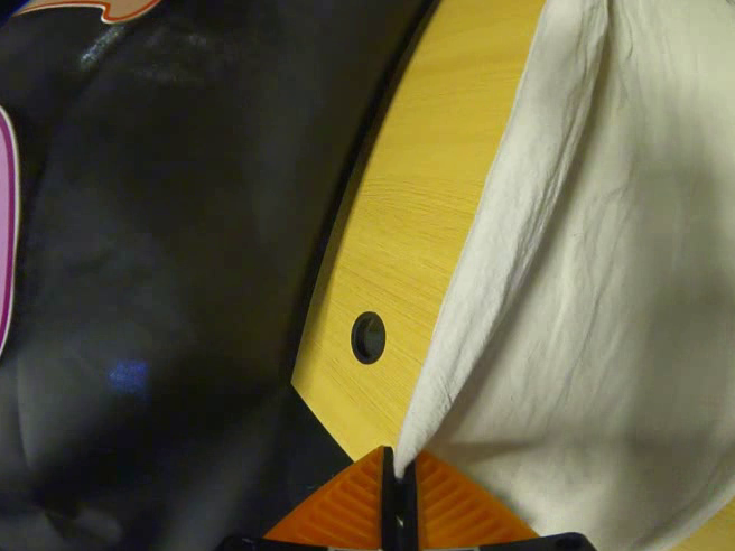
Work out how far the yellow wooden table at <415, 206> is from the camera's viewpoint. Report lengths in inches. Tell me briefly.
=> The distance from the camera to the yellow wooden table at <415, 206> is 13.1 in.
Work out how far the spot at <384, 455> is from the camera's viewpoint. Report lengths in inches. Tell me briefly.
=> The distance from the camera to the spot at <384, 455> is 4.9 in.
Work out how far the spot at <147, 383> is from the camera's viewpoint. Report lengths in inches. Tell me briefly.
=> The distance from the camera to the spot at <147, 383> is 12.3 in.
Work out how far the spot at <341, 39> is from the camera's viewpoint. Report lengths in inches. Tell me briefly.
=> The distance from the camera to the spot at <341, 39> is 14.4 in.
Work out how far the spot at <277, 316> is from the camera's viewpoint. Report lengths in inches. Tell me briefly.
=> The distance from the camera to the spot at <277, 316> is 16.7 in.
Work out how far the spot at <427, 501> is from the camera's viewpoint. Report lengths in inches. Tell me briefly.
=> The distance from the camera to the spot at <427, 501> is 3.4 in.
